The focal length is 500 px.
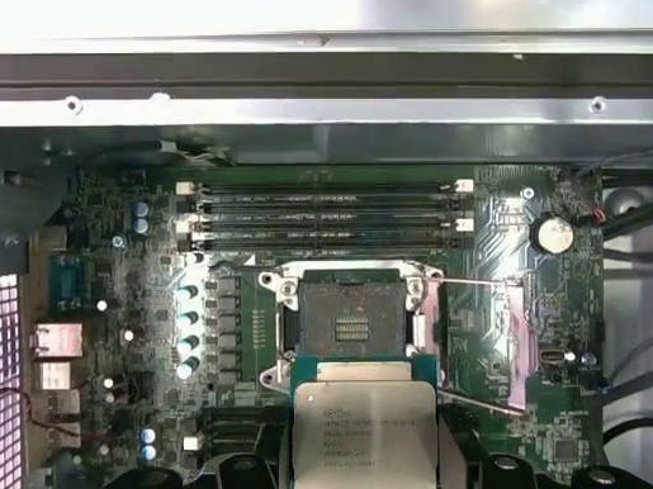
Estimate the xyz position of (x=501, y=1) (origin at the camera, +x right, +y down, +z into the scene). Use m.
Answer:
(0.107, -0.149, 0.300)

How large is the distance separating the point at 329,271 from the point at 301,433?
0.456 ft

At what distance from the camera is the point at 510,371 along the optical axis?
284 mm

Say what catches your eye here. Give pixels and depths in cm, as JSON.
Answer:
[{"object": "socket", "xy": [354, 317], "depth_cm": 28.0}, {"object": "cpu", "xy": [363, 445], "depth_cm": 14.6}]

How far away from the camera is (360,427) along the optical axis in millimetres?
147

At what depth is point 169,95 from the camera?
13.0 centimetres

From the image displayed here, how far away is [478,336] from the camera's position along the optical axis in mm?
283

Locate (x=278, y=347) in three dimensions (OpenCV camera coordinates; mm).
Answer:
(-27, 57, 280)

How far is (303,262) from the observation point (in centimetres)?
28.1

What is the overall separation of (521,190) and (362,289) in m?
0.11

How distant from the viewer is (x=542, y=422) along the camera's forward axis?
0.935ft

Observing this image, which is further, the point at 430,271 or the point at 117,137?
the point at 430,271

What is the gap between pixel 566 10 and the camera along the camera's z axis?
300 millimetres

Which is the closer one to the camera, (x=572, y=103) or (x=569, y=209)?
(x=572, y=103)

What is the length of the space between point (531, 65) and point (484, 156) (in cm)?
13.4

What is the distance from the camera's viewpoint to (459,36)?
0.30 meters

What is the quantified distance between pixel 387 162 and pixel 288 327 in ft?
0.35

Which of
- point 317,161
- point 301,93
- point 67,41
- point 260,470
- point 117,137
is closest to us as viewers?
point 260,470
